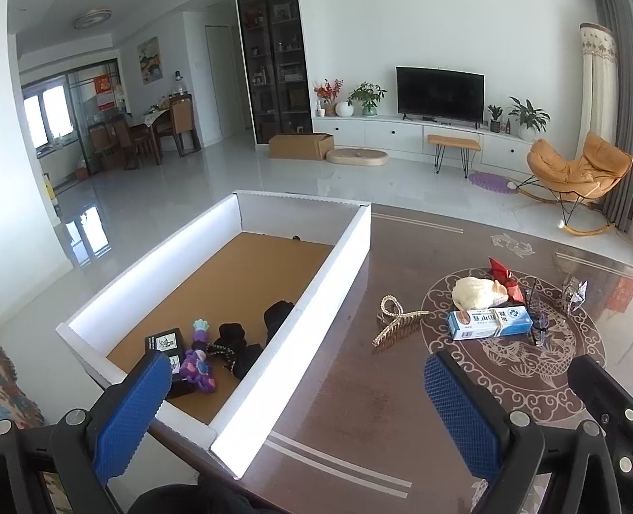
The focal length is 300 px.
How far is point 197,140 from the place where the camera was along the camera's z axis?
3972 mm

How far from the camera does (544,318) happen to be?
0.405 meters

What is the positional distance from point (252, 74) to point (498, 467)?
3.808 m

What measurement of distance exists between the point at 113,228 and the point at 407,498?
2.631 meters

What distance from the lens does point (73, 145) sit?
3.603 m

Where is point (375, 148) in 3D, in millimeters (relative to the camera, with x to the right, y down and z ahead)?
(605, -1091, 2888)

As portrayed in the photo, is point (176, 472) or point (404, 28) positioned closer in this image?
point (176, 472)

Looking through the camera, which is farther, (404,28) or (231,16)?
(231,16)

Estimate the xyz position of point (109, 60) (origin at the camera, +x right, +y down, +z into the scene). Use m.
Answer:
(-3.554, -3.545, 3.579)

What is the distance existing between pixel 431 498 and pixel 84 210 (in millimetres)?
3662

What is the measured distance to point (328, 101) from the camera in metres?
2.964

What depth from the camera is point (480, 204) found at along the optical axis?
190.4cm

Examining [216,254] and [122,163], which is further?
[122,163]

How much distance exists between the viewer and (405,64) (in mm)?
2456

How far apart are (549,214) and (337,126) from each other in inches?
86.01

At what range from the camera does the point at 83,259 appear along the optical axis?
172.3 centimetres

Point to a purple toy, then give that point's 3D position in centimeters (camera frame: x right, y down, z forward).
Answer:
(199,358), at (-15.0, 13.1, 35.8)

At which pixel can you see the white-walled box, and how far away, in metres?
[317,279], 0.376 metres

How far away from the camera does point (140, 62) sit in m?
3.645
